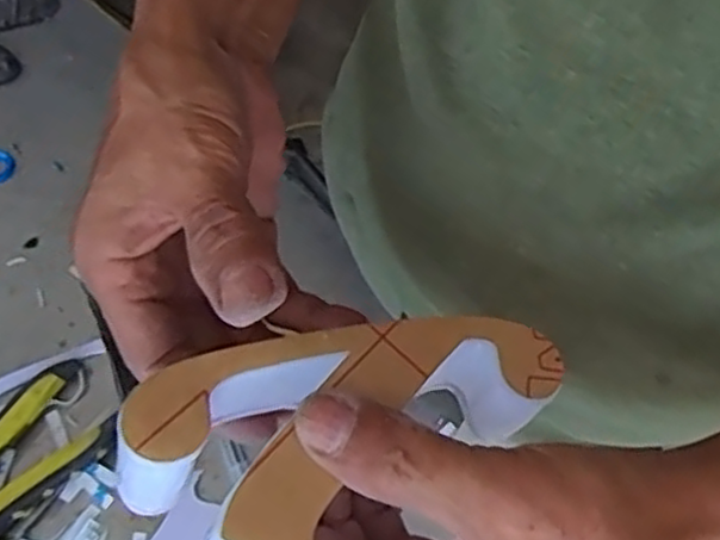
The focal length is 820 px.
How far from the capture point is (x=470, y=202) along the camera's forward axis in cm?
28.8

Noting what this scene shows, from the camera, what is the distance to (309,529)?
0.226 metres

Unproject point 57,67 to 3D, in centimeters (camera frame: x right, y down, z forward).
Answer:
(-21.2, -14.4, 60.3)

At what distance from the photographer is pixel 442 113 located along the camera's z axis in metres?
0.284

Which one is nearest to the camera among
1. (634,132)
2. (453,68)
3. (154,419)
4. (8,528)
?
(154,419)

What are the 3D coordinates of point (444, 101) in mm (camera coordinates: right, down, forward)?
(30, -58, 283)

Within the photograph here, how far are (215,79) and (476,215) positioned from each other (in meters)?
0.100

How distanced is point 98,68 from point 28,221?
12.2 centimetres

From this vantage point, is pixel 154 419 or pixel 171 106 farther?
pixel 171 106

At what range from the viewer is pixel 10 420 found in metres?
0.494

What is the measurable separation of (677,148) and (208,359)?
0.157 meters

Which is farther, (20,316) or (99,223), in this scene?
(20,316)

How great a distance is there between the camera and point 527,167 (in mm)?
273

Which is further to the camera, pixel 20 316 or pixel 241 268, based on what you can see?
pixel 20 316

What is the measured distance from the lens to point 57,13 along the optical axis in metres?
0.622

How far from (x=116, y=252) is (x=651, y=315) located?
180mm

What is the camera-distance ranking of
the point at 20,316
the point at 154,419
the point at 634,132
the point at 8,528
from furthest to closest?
1. the point at 20,316
2. the point at 8,528
3. the point at 634,132
4. the point at 154,419

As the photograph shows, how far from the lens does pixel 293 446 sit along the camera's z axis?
0.769ft

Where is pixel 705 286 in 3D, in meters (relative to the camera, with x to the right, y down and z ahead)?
(0.113, 0.005, 0.260)

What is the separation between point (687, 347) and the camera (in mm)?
273

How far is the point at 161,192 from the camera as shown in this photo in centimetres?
27.4

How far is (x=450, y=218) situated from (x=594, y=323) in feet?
0.210

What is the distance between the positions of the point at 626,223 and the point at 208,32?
0.159 metres
